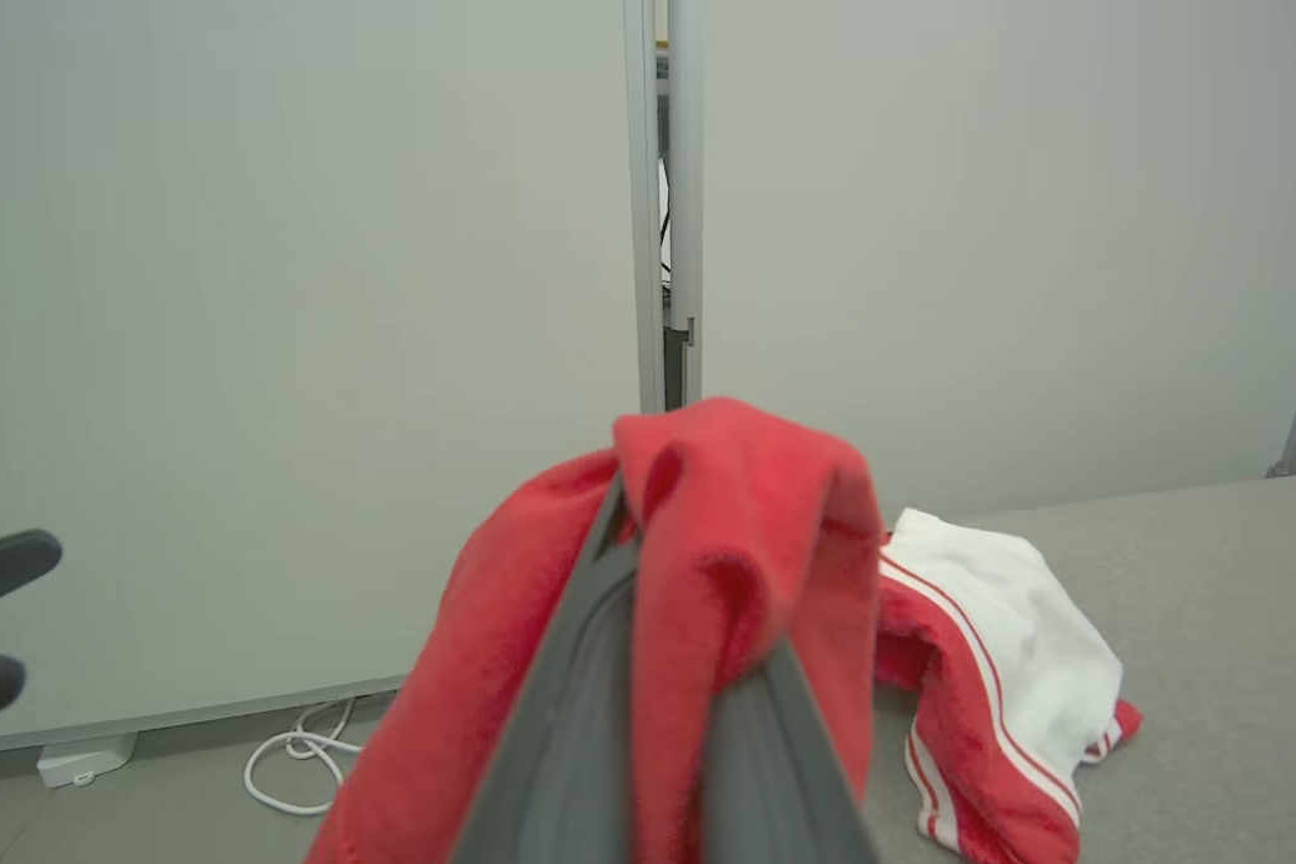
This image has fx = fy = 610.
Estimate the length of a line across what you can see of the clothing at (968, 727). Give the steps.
Real span: about 14.1 cm
Endpoints: (920, 829), (1046, 563)
Apparent span = sqrt((1046 - 920)^2 + (829 - 563)^2) = 294 px
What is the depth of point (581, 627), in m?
0.067
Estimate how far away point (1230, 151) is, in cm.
78.6
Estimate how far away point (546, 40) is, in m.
0.579
